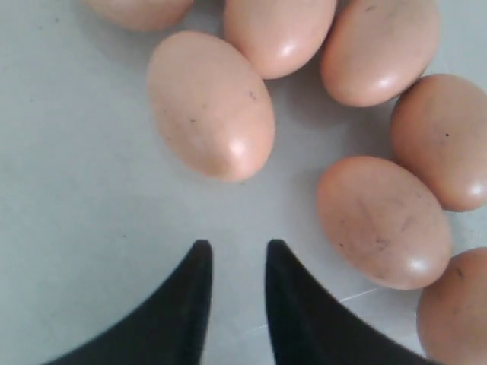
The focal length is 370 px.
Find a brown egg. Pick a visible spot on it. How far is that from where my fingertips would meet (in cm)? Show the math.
Where the fingertips would meet: pixel (240, 266), depth ≈ 12.0 cm
Brown egg: pixel (383, 42), depth ≈ 13.6 cm
Ahead = object depth - fingertip depth = 13.6 - 12.0 = 1.6 cm
Right of the fingertips ≈ 5.1 cm
Down from the fingertips ≈ -7.7 cm
Total distance = sqrt(ahead^2 + right^2 + down^2) = sqrt(1.6^2 + 5.1^2 + (-7.7)^2) = 9.4 cm
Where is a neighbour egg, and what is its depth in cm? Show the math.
Location: (211, 103)
Edge pixels: (161, 42), (259, 169)
Span in pixels = sqrt((259 - 161)^2 + (169 - 42)^2) = 160 px
Physical span ≈ 5.5 cm
Distance = focal length * physical span / span in pixels = 370 * 5.5 / 160 = 12.7 cm
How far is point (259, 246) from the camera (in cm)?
16.6
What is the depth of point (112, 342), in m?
0.066
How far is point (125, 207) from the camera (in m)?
0.158
